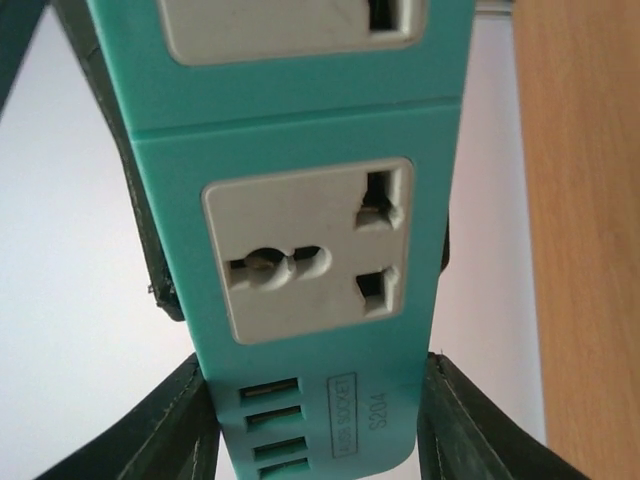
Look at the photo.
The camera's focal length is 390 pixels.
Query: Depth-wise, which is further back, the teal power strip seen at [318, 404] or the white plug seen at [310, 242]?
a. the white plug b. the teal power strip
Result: b
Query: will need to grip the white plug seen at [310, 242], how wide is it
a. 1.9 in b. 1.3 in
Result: b
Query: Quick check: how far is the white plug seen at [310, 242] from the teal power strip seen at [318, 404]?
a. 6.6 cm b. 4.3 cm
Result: b
